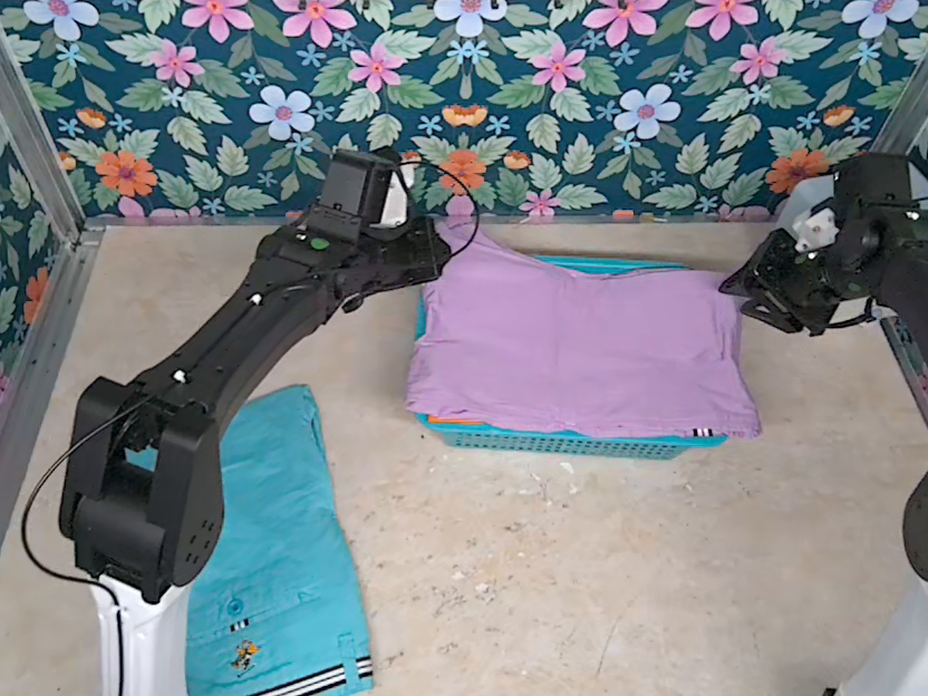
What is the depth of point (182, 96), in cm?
110.2
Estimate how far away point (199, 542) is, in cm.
54.4
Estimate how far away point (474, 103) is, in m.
1.117
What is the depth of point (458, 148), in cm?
117.0
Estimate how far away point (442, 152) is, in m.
1.171
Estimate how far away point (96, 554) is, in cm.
55.4
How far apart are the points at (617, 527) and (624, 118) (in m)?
0.551
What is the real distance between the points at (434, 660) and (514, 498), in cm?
20.4
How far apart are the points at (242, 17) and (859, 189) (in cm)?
71.6
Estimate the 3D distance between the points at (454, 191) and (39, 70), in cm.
59.0
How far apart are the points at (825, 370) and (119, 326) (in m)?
0.948
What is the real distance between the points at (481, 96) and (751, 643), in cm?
72.6
